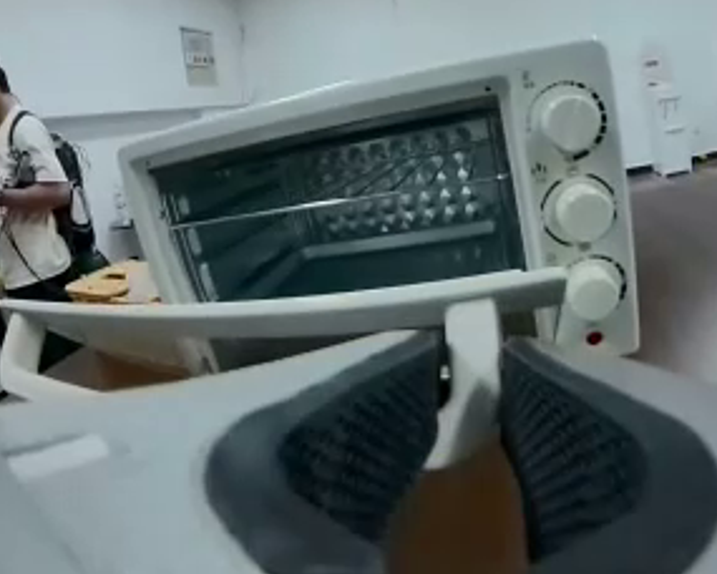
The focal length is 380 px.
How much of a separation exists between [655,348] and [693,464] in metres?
0.315

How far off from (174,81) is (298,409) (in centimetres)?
379.0

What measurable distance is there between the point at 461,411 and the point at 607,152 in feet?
0.633

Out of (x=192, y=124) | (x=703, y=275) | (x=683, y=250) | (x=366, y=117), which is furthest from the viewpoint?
(x=683, y=250)

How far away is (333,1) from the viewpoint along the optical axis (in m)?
3.135

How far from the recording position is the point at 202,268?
1.317ft

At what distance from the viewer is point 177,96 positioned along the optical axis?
10.106ft

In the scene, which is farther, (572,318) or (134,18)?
(134,18)

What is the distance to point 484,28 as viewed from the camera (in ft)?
9.096

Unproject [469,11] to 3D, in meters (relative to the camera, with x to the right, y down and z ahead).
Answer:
(0.911, -2.482, 2.744)

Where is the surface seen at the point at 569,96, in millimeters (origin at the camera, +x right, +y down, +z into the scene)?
(124, -108, 181)

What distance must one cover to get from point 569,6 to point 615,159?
3.634 metres

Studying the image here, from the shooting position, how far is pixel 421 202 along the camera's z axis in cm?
50.0

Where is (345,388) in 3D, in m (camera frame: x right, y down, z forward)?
(-0.003, 0.023, 0.090)

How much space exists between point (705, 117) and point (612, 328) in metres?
4.027

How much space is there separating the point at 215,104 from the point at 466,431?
4.084m

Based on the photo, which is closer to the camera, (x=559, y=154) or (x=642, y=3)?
(x=559, y=154)

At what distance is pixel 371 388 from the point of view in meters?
0.096

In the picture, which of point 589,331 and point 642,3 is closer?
point 589,331

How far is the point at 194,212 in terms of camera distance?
0.386 metres

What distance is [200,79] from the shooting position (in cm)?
327.2

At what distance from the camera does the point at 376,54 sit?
3.231 metres

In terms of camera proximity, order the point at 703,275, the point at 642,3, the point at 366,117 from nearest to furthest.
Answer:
the point at 366,117, the point at 703,275, the point at 642,3
